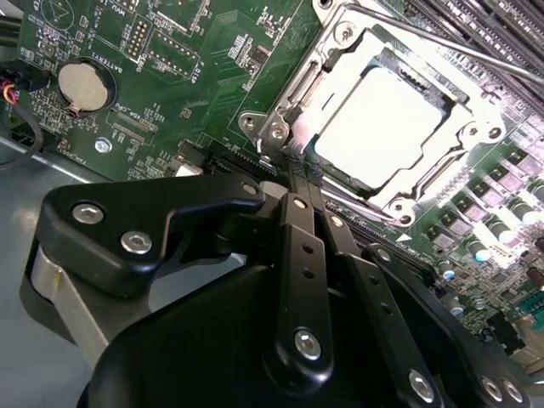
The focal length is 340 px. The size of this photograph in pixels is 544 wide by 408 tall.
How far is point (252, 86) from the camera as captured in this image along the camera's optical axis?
14.2 cm

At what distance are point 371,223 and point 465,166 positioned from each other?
52mm

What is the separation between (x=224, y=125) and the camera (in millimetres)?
151

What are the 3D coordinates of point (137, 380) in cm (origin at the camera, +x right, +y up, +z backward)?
(-2.0, -2.7, -5.1)

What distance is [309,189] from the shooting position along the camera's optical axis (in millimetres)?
135

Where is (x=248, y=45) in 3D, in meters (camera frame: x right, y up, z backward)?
(-0.009, 0.062, -0.133)

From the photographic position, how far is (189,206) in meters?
0.091

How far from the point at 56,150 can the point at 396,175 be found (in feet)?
0.526

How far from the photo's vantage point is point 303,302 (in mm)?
72

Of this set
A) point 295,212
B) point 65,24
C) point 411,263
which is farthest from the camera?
point 411,263

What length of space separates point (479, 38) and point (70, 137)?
17.9 cm

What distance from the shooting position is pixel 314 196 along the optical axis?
131mm

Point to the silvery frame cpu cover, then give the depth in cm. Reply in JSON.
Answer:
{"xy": [340, 51], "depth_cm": 12.9}

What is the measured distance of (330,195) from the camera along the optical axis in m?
0.166

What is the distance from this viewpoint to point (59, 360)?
24.3 cm

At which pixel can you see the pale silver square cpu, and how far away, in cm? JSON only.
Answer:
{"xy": [387, 127], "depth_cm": 14.1}

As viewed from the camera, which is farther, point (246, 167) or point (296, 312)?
point (246, 167)

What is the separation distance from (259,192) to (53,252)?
62 mm

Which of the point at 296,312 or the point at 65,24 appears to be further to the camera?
the point at 65,24
